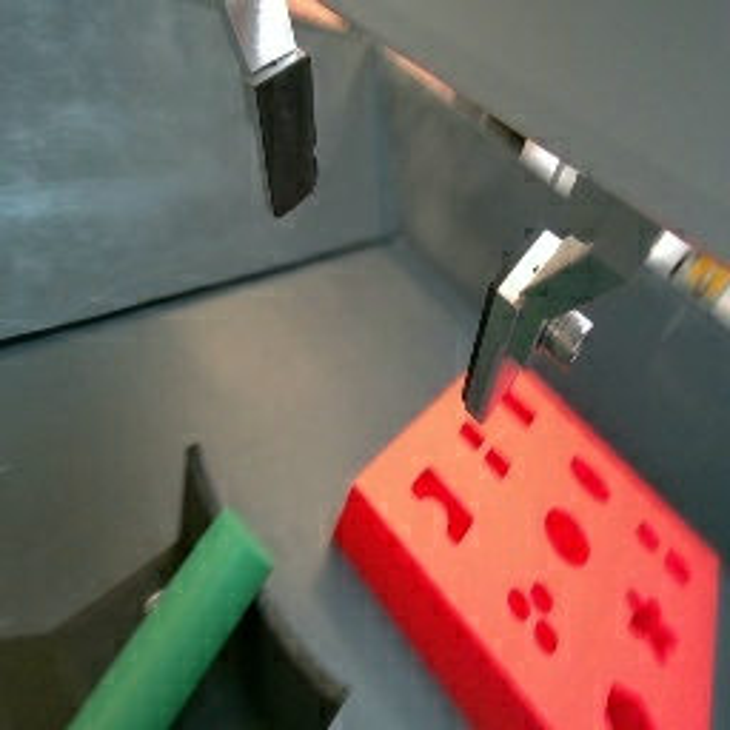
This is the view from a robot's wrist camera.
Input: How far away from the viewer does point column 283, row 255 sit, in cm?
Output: 48.1
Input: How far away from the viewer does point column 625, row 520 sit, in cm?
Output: 35.9
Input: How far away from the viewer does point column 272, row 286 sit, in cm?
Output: 46.0
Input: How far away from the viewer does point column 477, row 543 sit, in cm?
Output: 29.1
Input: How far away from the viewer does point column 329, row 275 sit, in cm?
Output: 51.1
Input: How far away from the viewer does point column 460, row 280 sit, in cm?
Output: 58.2
